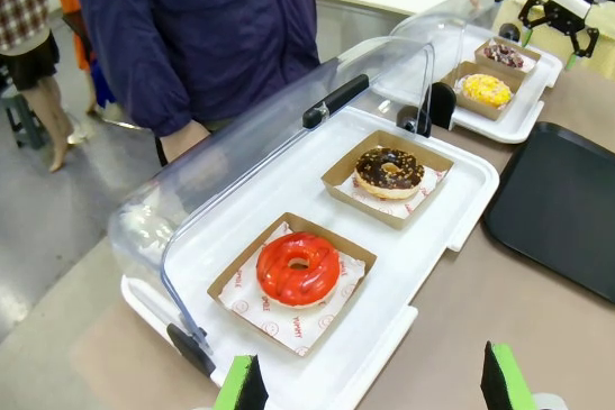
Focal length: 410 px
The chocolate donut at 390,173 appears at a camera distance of fifty-four centimetres.
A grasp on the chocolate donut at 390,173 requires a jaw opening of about nine centimetres.
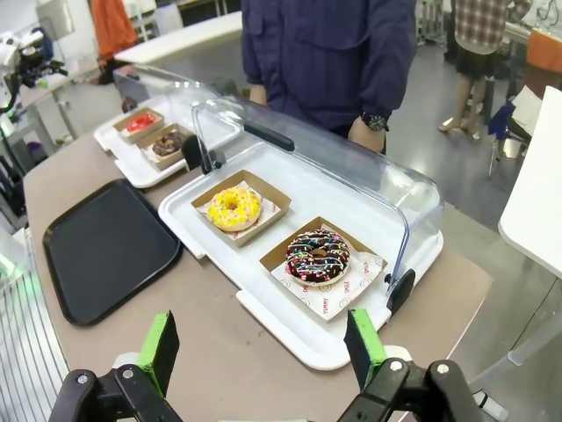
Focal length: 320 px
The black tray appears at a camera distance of fifty-seven centimetres.
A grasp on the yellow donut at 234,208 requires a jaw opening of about nine centimetres.
